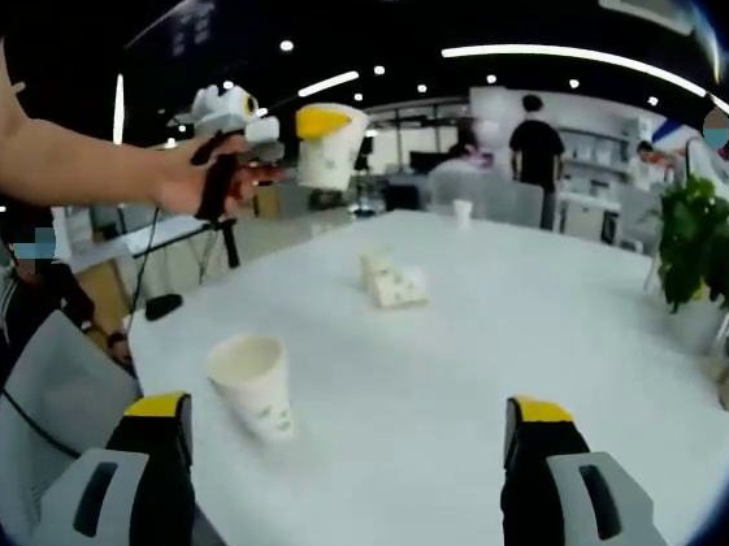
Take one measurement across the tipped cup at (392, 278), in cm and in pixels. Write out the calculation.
Physical span ≈ 8.9 cm
Endpoints: (391, 257), (395, 307)
Span in pixels = sqrt((395 - 391)^2 + (307 - 257)^2) = 50 px
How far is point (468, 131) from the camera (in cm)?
249.5
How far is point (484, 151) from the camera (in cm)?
256.5
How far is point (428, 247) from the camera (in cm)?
75.4
